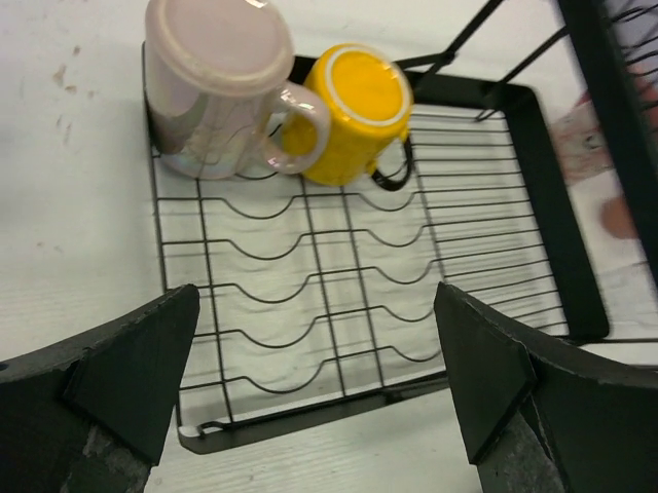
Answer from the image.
<question>If the cup at (218, 57) were knocked directly away from the yellow mug at (364, 89), would it slide toward the left or right edge of the picture?</question>
<answer>Left</answer>
<question>In a horizontally mirrored copy of this shot, the cup at (218, 57) sits on which side of the yellow mug at (364, 89), right or left?</question>
<answer>Right</answer>
